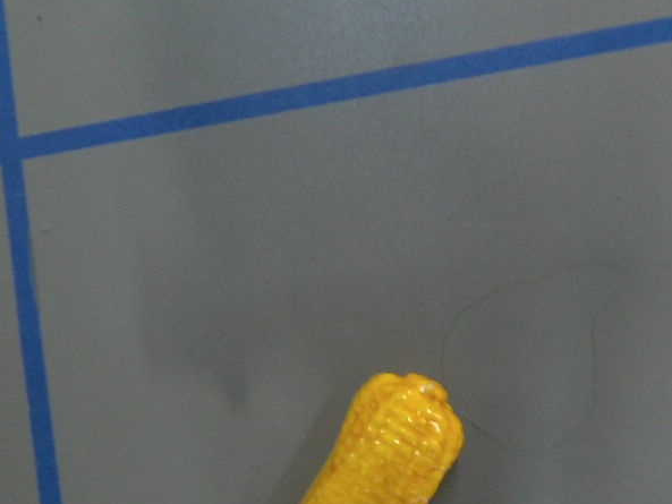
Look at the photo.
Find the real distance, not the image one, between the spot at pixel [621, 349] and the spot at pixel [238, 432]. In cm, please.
16.1 centimeters
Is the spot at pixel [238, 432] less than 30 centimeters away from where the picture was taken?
Yep
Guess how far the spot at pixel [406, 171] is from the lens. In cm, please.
21.8 centimeters
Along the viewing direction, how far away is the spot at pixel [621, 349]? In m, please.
0.208 meters
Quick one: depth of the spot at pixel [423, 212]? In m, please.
0.217 meters
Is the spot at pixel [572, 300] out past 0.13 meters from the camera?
Yep
